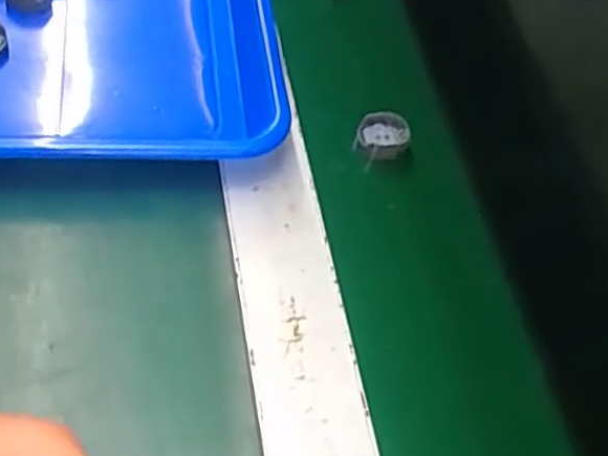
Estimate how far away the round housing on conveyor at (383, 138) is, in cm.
42.4
